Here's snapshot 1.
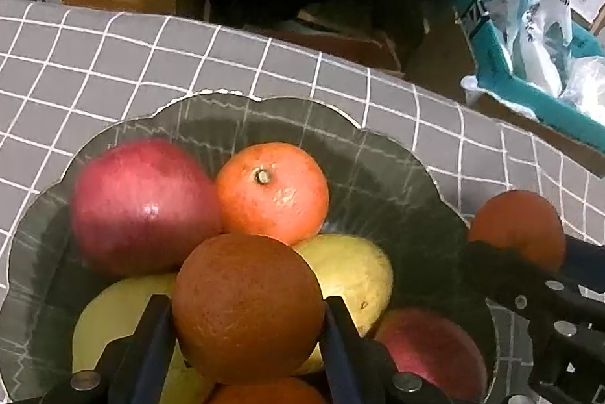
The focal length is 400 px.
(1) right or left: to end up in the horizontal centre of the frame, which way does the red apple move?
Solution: right
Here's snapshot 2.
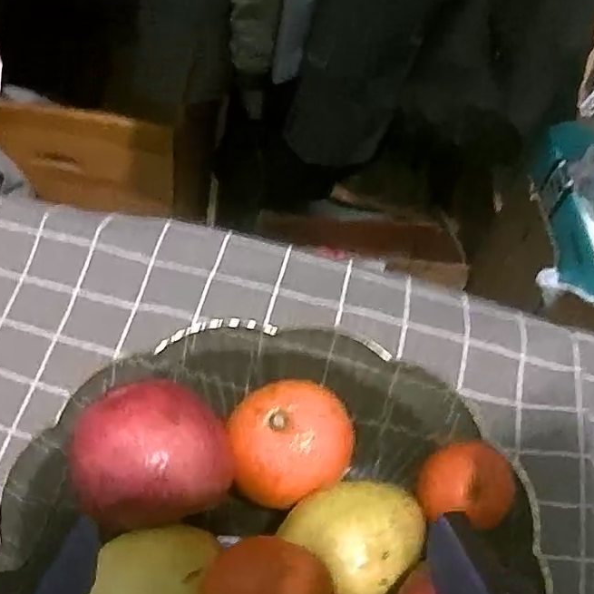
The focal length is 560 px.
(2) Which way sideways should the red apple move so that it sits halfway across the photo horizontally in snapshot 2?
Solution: right
